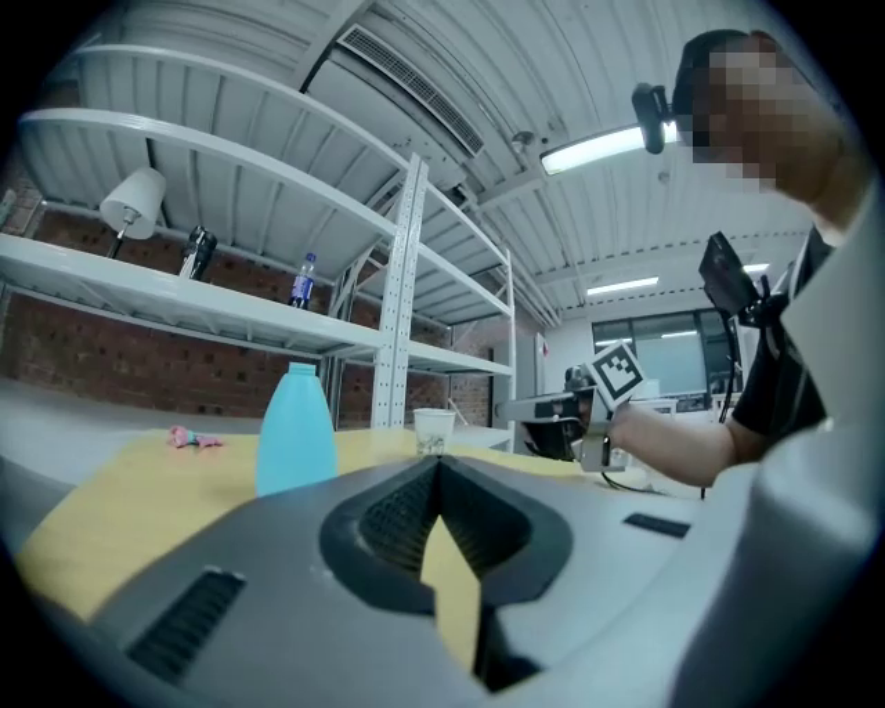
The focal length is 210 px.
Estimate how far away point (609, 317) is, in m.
3.993
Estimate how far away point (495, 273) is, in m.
2.792
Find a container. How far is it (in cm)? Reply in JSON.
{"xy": [295, 427], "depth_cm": 14.6}
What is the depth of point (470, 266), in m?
1.584
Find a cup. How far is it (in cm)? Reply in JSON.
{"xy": [434, 430], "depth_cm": 32.4}
